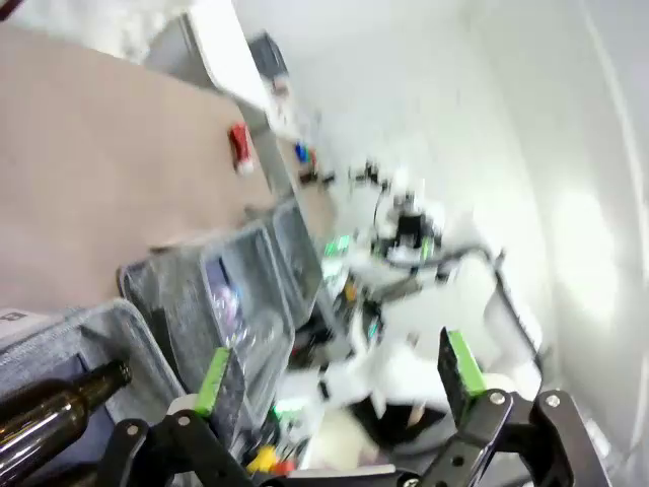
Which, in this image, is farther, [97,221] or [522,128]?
[522,128]

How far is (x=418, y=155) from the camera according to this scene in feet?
11.36

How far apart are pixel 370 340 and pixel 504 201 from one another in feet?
6.54

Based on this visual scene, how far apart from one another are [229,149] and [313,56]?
3014mm

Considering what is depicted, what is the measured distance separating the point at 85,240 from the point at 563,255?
3.51 meters

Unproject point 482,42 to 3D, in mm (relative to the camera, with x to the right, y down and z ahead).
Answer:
(1544, -2029, 2991)

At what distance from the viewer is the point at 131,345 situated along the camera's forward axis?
300mm

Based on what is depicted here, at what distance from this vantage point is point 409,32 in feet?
10.47

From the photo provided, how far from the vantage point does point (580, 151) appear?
7.107ft

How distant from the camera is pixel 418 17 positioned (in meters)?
3.10

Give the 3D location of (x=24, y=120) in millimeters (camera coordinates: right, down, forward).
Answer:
(-320, -137, 280)

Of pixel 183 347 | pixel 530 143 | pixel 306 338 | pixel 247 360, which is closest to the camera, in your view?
pixel 183 347

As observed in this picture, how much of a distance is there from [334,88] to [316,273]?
293.4 cm

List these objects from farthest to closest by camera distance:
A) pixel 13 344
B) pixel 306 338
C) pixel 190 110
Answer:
1. pixel 306 338
2. pixel 190 110
3. pixel 13 344

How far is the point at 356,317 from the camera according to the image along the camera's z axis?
2.44 metres

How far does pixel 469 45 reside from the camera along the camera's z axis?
3.11 metres

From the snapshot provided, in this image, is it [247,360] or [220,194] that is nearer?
[247,360]

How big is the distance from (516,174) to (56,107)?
3.74m

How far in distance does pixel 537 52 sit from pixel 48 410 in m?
3.16

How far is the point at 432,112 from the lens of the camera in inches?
131.53

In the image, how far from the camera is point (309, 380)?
928 millimetres

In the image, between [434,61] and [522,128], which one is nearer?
[522,128]

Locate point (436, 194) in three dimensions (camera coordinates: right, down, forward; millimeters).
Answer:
(1105, -541, 3512)
